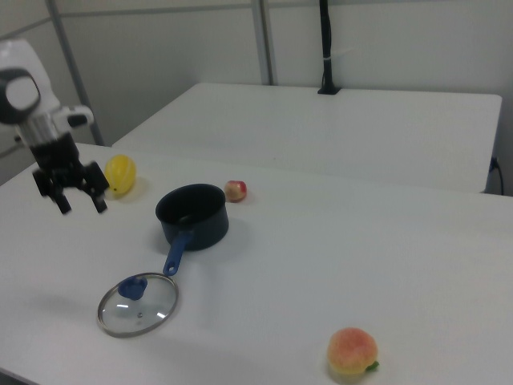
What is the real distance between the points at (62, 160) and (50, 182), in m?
0.111
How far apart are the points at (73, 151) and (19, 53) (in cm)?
18.9
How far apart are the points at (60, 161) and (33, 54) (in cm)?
18.8
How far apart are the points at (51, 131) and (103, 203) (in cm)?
16.4
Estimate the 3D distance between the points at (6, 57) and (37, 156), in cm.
18.3
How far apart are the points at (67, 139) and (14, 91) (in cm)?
15.2
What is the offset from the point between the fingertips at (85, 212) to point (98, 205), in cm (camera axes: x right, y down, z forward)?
3.8, -1.4, -3.4
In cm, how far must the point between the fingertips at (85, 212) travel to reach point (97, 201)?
5.7
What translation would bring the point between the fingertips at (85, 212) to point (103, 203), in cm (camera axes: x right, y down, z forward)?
4.6, -1.8, -3.3
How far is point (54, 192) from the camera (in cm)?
94.0
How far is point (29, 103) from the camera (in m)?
0.774
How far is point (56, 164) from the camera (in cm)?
87.8
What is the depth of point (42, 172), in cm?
94.1
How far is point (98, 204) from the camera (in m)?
0.931
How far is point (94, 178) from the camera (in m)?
0.895
